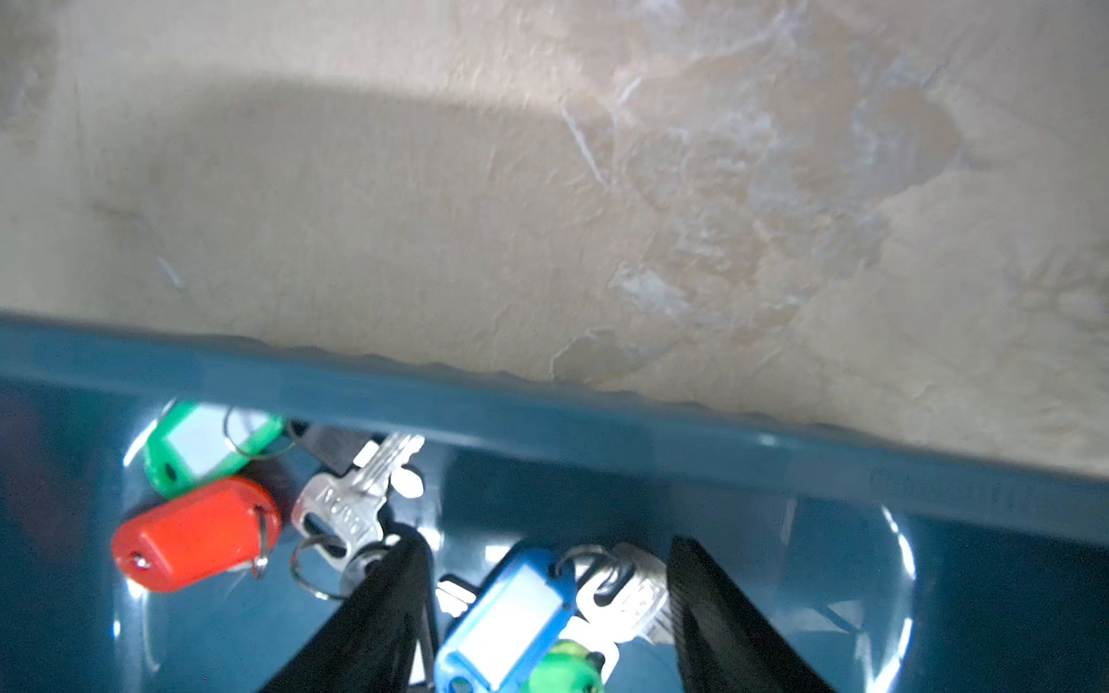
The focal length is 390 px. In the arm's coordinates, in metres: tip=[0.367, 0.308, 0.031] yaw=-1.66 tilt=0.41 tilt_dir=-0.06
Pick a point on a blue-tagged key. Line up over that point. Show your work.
Blue-tagged key: pixel (509, 618)
Where the gripper would land: (550, 536)
Offset right in the picture ~ -0.011 m
Offset up in the picture ~ -0.016 m
Picture right, in the arm's axes = (cos(yaw), sin(yaw)) = (cos(-1.66), sin(-1.66)) = (-0.089, -0.996)
Picture up, in the arm's axes = (-sin(yaw), cos(yaw)) = (0.996, -0.089)
Move = offset right * picture right + offset up * picture up = -0.011 * (-0.089, -0.996) + (-0.016) * (0.996, -0.089) = (-0.015, 0.012) m
Goal = tip + move = (0.367, 0.308) + (-0.015, 0.012) = (0.352, 0.320) m
Distance to move = sqrt((-0.015)**2 + 0.012**2) = 0.019 m
Lined up before the move (within 0.02 m)? 0.019 < 0.02, so yes
